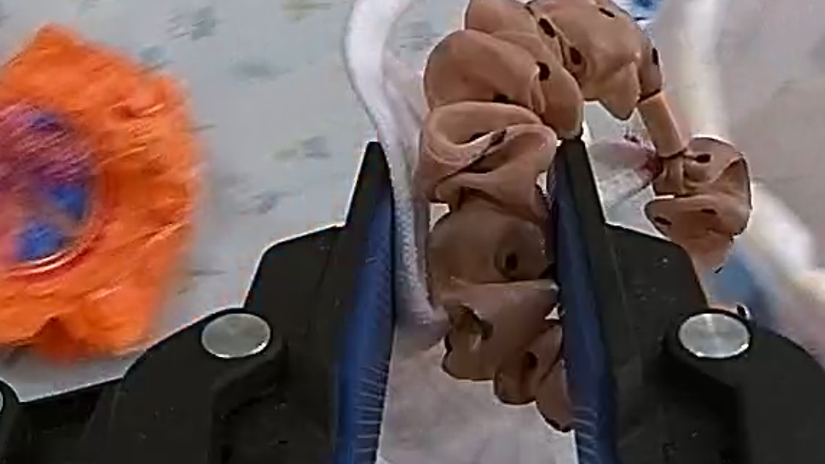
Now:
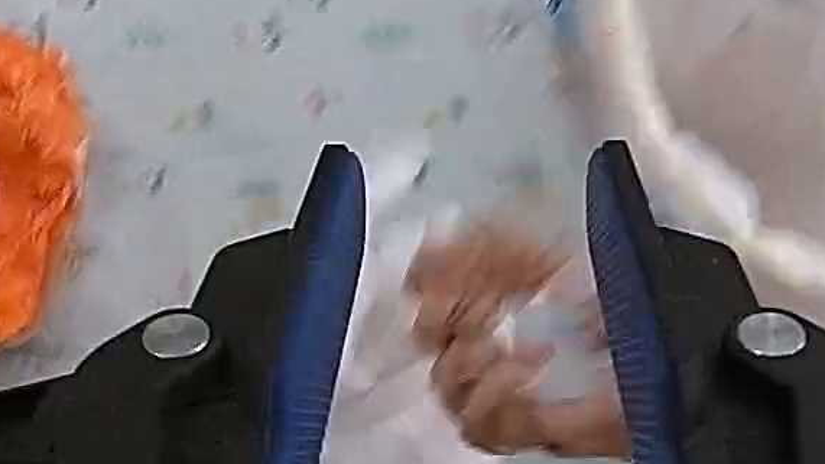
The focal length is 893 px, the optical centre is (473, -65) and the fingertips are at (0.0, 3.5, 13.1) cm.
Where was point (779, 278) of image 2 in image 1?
out of view
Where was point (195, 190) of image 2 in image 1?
[304, 215]
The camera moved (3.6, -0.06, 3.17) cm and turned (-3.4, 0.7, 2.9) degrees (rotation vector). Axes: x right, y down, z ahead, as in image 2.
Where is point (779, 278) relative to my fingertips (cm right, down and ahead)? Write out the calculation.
Match in image 1: out of view, so can't triangulate
Estimated depth ≈ 29.3 cm
Right of the camera ≈ 11.1 cm
Down from the camera ≈ 12.4 cm
Offset = (right, down, depth) - fingertips = (11.1, 12.4, 29.3) - (0.0, 3.5, 13.1) = (11.1, 8.9, 16.2) cm
Between the fingers? no
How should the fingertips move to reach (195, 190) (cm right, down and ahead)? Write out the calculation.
Match in image 1: (304, 215)
Lens distortion: too large to triangulate
Estimated depth ≈ 30.3 cm
Right of the camera ≈ -10.1 cm
Down from the camera ≈ 9.2 cm
Offset = (right, down, depth) - fingertips = (-10.1, 9.2, 30.3) - (0.0, 3.5, 13.1) = (-10.1, 5.7, 17.2) cm
Between the fingers? no
